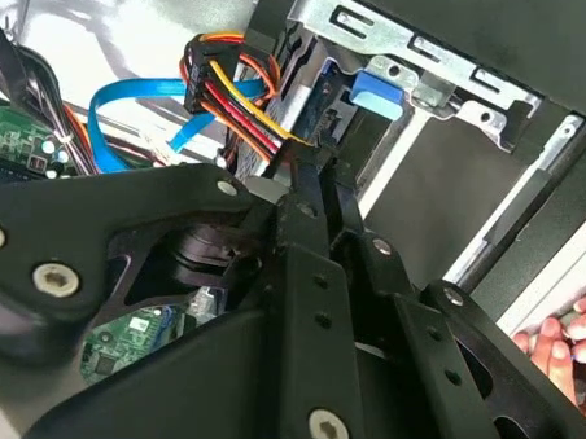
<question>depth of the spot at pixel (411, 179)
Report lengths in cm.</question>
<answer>The depth is 29.4 cm.</answer>
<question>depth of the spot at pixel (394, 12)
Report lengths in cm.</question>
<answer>The depth is 13.8 cm.</answer>
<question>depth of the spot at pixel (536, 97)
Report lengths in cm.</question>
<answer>The depth is 16.0 cm.</answer>
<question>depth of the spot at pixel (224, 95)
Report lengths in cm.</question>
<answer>The depth is 16.2 cm.</answer>
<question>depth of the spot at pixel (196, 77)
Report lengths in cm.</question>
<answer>The depth is 16.2 cm.</answer>
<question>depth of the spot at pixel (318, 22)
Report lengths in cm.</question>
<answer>The depth is 14.2 cm.</answer>
